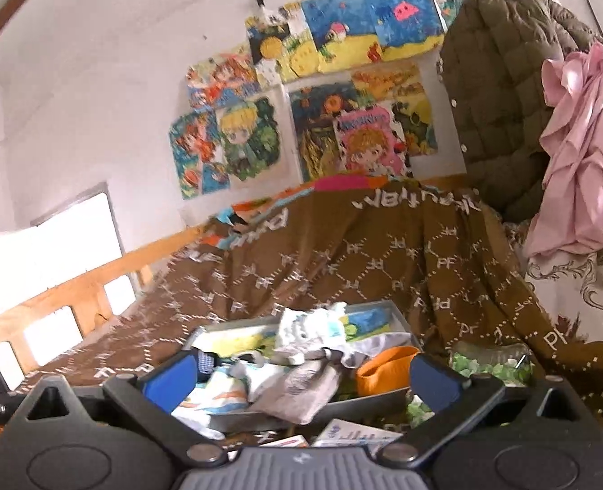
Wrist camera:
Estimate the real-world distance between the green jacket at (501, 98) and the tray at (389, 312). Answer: 62.4 cm
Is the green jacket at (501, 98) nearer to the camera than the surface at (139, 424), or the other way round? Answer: the surface at (139, 424)
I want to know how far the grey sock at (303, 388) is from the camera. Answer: 33.9 cm
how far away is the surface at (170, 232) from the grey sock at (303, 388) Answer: 134.1 cm
